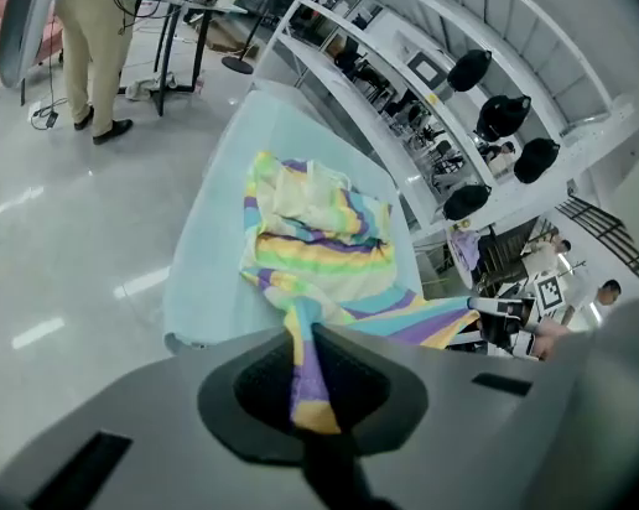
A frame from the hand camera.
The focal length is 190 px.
From where the picture was taken, pixel column 250, row 237 is about 9.8 in away.
The camera is separated from pixel column 384, row 72 by 61.2 in.
Measured from the camera, pixel column 391, row 149 is 43.7 in away.
